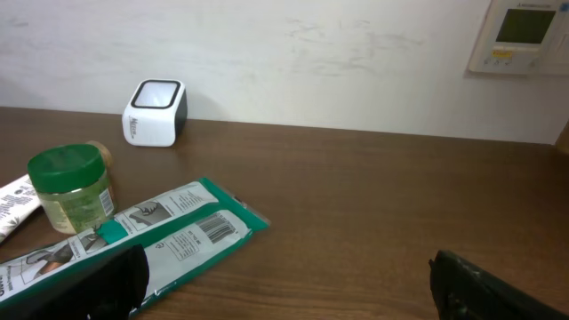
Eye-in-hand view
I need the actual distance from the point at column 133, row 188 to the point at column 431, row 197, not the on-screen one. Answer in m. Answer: Around 0.432 m
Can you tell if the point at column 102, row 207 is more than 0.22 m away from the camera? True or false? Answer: True
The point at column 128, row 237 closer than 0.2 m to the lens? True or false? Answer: False
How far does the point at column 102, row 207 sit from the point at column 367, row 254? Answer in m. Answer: Around 0.298 m
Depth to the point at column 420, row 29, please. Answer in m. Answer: Around 0.520 m
